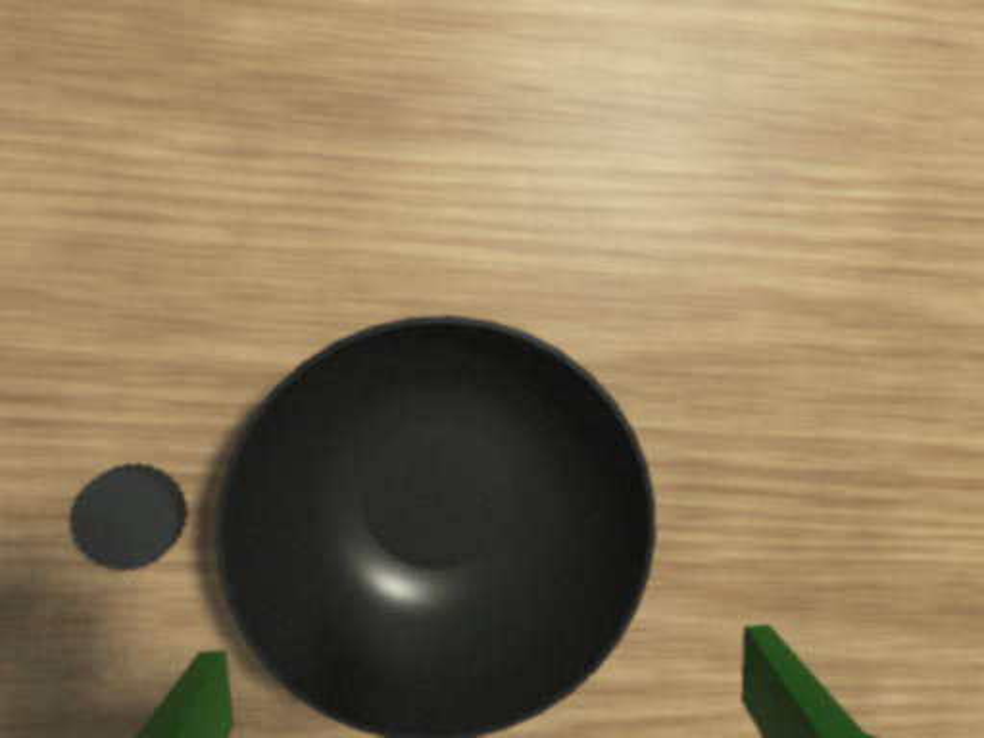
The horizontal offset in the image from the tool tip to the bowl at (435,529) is 22 mm left.
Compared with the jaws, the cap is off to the left.
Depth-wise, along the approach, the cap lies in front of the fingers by 223 mm.
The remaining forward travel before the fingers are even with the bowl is 245 mm.
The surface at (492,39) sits 318 mm from the gripper's fingertips.
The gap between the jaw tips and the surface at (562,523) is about 252 mm.
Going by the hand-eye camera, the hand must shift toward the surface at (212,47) up.
